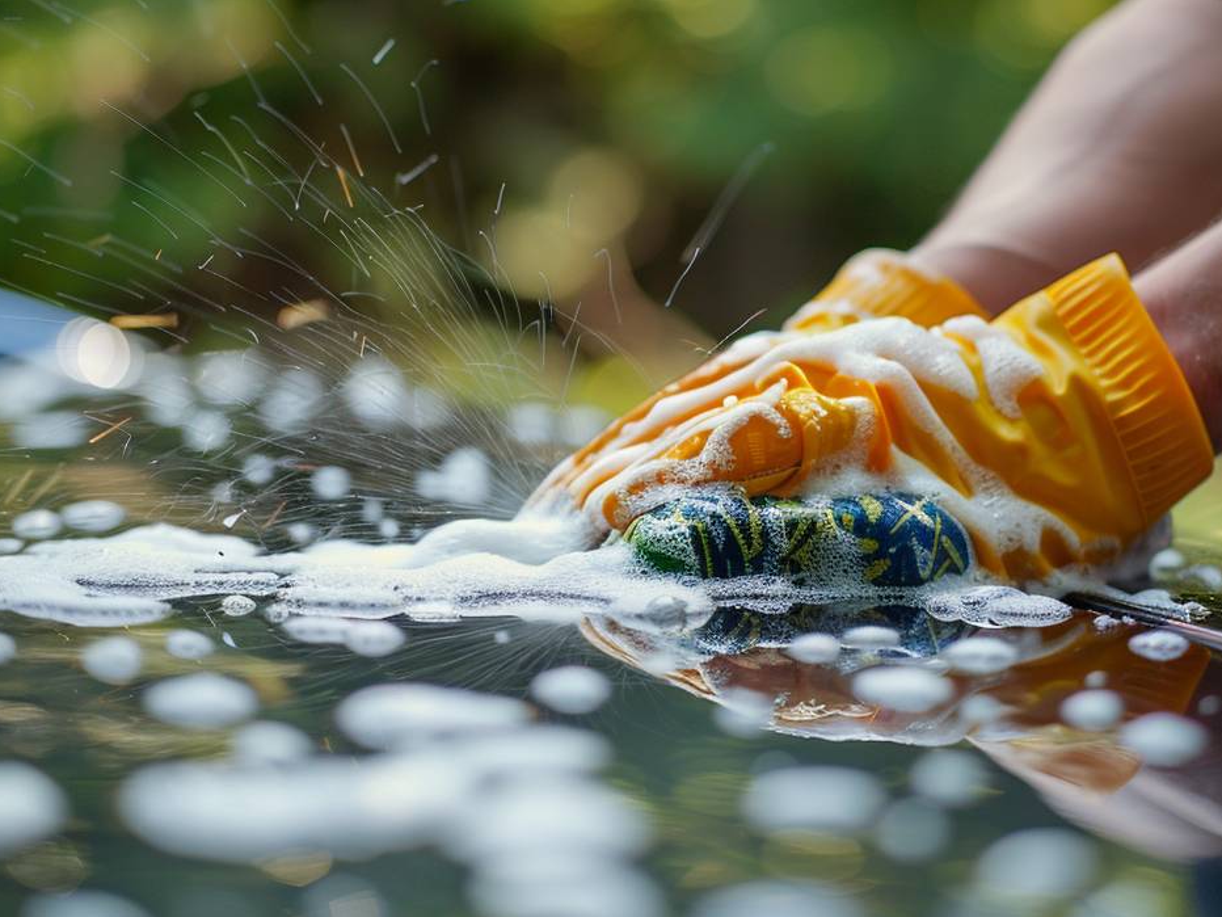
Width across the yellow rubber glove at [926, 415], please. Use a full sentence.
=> The real width of the yellow rubber glove at [926, 415] is roughly 4.2 in.
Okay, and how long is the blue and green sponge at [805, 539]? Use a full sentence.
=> The true length of the blue and green sponge at [805, 539], not its pixel size, is 4.3 in.
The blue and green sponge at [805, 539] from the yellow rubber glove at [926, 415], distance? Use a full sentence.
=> The segment joining the blue and green sponge at [805, 539] and the yellow rubber glove at [926, 415] has a length of 2.5 in.
